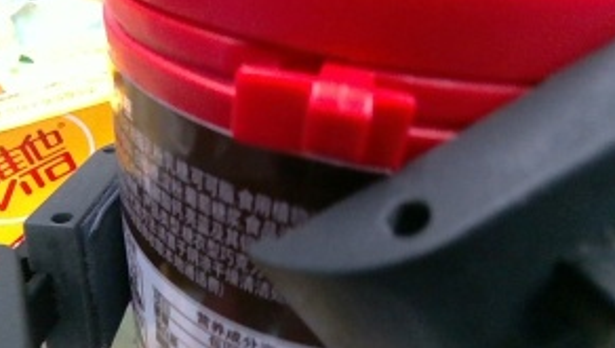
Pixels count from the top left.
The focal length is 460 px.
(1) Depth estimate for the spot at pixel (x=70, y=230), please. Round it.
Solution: 7 cm
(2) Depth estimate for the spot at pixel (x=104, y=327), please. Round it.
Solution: 8 cm
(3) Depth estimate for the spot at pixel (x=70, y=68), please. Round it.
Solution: 12 cm
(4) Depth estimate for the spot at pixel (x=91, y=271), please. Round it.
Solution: 8 cm
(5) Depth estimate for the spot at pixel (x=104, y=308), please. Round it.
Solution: 8 cm
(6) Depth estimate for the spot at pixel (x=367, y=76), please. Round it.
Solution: 4 cm
